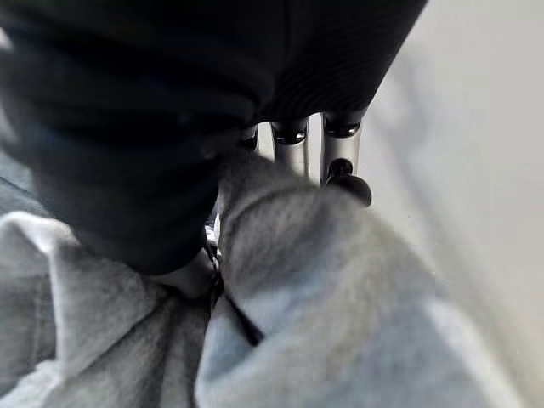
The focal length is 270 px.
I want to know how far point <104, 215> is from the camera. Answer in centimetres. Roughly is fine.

It's about 7 centimetres away.

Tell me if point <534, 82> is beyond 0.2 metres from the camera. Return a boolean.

true

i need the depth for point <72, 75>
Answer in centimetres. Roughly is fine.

Somewhere near 5 centimetres.

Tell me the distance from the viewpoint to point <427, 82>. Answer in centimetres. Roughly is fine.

That's 41 centimetres.

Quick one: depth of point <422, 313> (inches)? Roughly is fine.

Around 3 inches.

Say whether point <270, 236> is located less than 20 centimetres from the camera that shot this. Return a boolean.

true

